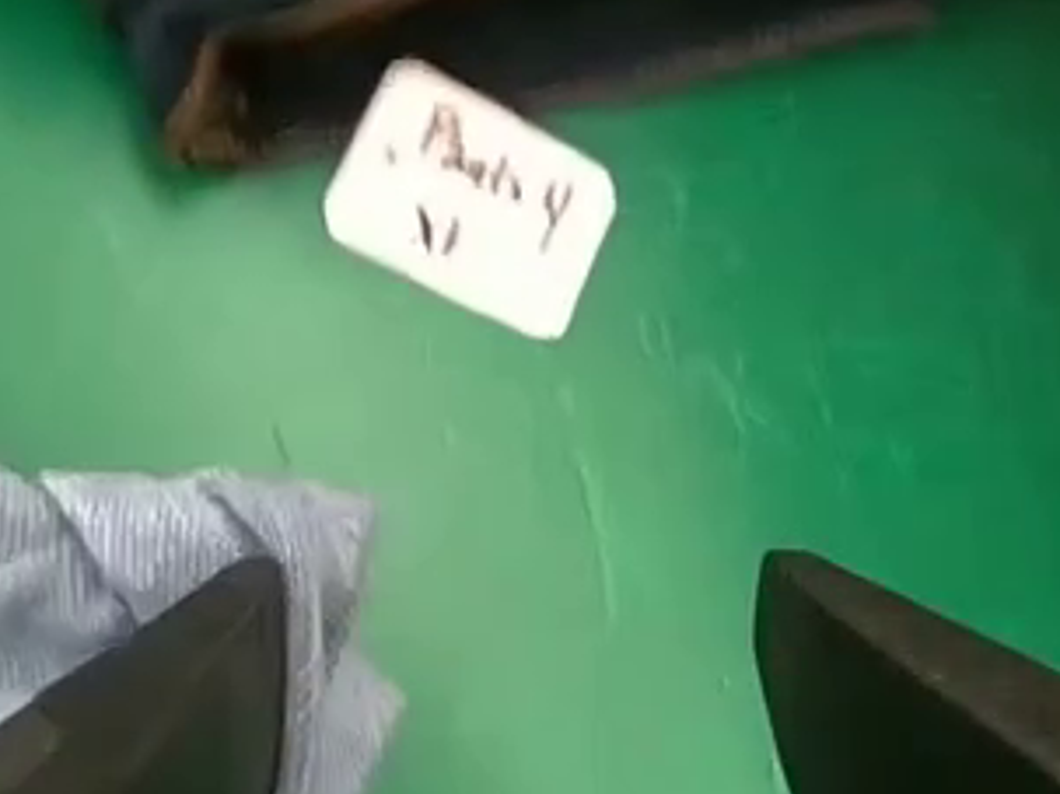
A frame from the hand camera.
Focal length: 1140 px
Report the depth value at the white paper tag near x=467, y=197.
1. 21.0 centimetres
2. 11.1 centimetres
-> 1.
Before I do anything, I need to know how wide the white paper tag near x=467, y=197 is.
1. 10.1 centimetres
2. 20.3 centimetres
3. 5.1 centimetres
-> 3.
